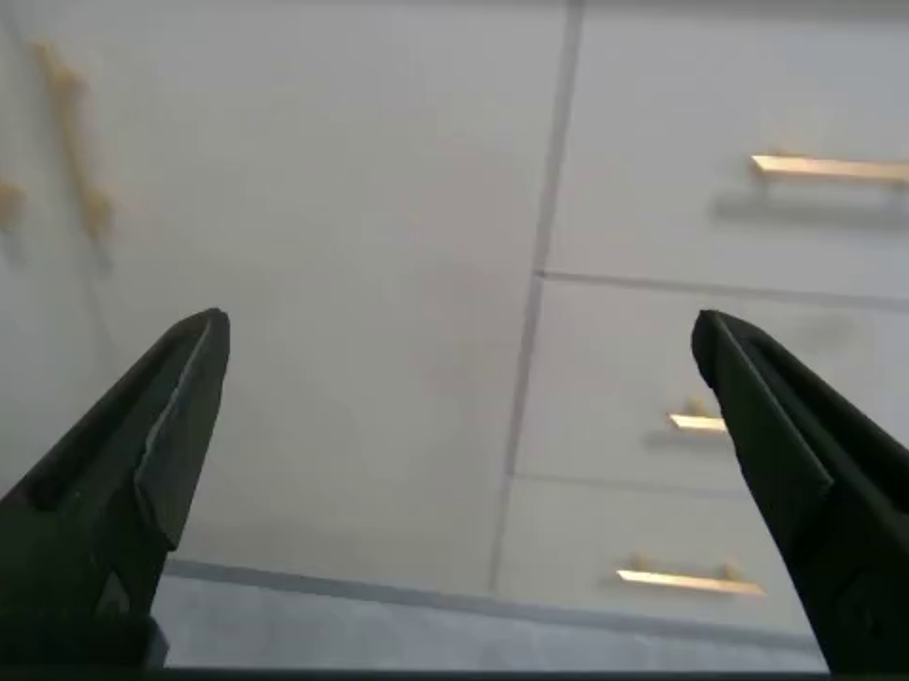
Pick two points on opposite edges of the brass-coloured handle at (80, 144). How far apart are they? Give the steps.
True size ≈ 15.0 cm
Endpoints: (52, 45), (104, 230)
Size in the image = √((104 − 52)² + (230 − 45)²) = 192 px
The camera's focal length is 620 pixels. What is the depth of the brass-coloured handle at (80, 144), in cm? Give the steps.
Depth = focal length × true size / size in the image = 620 × 15.0 / 192 = 48.4 cm
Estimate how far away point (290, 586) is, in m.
0.856
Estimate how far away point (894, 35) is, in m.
0.423
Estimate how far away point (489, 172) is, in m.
0.501
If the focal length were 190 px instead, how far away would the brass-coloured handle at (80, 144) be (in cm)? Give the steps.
Depth = focal length × true size / size in the image = 190 × 15.0 / 192 = 14.8 cm
